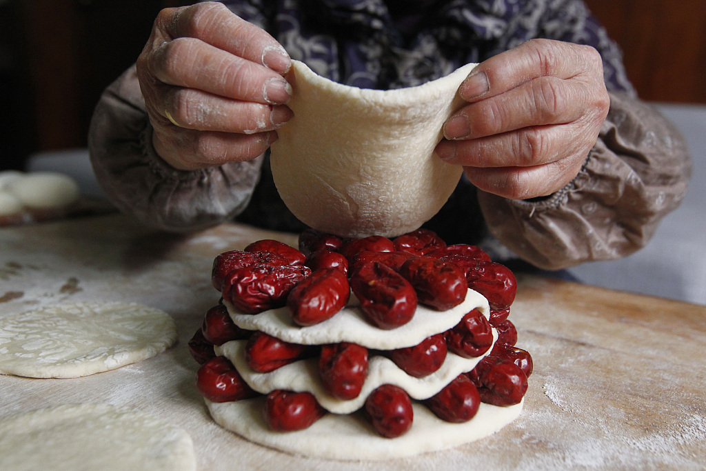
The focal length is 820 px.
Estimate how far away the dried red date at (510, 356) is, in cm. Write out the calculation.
Edge pixels: (493, 345), (532, 368)
Actual span: about 2.4 cm
Span in pixels = sqrt((532 - 493)^2 + (368 - 345)^2) = 45 px
Distance from the camera = focal length * actual span / span in pixels = 820 * 2.4 / 45 = 43.7 cm
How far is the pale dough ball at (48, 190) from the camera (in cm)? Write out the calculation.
Edge pixels: (9, 190), (79, 190)
Actual span: about 7.3 cm
Span in pixels = 79 - 9 = 70 px
Distance from the camera = focal length * actual span / span in pixels = 820 * 7.3 / 70 = 85.5 cm
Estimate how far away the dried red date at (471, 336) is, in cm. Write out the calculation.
Edge pixels: (449, 350), (487, 319)
Actual span: about 2.4 cm
Span in pixels = sqrt((487 - 449)^2 + (350 - 319)^2) = 49 px
Distance from the camera = focal length * actual span / span in pixels = 820 * 2.4 / 49 = 40.2 cm
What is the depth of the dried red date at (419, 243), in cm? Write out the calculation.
Edge pixels: (395, 250), (436, 234)
Actual span: about 2.5 cm
Span in pixels = sqrt((436 - 395)^2 + (250 - 234)^2) = 44 px
Distance from the camera = focal length * actual span / span in pixels = 820 * 2.5 / 44 = 46.6 cm
